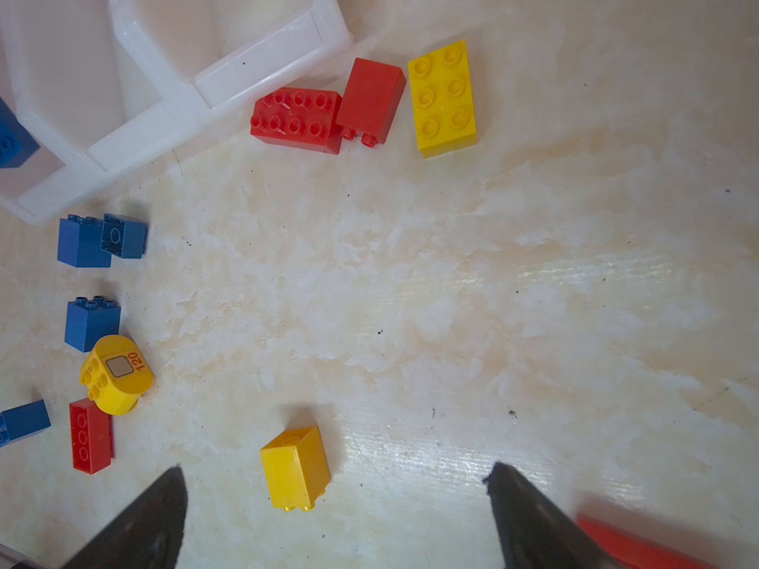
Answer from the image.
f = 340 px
If the image is cropped to the columns between its left edge and the yellow plastic brick at <114, 375>'s center, is the yellow lego at <446, 130>'s center inside the crop?
no
An arrow in the image starts at the yellow plastic brick at <114, 375> and ends at the yellow lego at <446, 130>. Ignoring vertical movement, which way does it point, left or right?
right
